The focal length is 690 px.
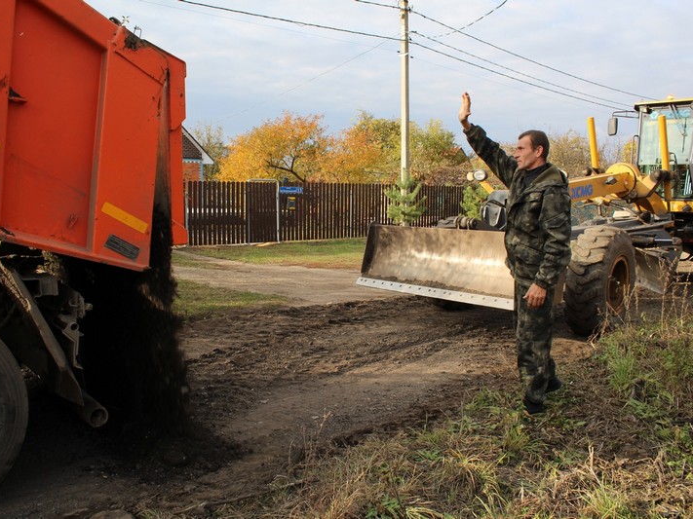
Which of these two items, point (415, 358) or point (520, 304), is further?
point (415, 358)

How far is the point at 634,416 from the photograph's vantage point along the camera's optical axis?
4.62 meters

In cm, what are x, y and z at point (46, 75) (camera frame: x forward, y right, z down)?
(337, -147, -90)

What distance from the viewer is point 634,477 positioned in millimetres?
3697

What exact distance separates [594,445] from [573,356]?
245 cm

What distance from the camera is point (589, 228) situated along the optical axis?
25.5 feet

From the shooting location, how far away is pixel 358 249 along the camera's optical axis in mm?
18461

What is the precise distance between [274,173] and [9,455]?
2781cm

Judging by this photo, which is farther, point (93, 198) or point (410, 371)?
point (410, 371)

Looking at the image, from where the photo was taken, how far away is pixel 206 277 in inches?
466

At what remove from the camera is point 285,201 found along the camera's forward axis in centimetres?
1963

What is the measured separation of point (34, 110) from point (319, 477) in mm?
2325

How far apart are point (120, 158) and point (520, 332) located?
2826 millimetres

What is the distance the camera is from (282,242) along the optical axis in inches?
765

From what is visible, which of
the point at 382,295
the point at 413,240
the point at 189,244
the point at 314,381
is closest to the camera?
the point at 314,381

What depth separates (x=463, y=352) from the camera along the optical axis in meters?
6.76

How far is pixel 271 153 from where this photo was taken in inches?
1194

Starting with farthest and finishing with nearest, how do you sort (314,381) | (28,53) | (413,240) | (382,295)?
1. (382,295)
2. (413,240)
3. (314,381)
4. (28,53)

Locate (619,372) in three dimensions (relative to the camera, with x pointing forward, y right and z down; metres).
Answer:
(5.26, 2.05, 0.85)

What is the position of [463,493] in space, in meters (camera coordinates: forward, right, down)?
(3.49, 0.59, 1.17)

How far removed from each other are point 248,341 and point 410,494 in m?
3.72

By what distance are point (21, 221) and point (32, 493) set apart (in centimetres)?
137

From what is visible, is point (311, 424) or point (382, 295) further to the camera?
point (382, 295)
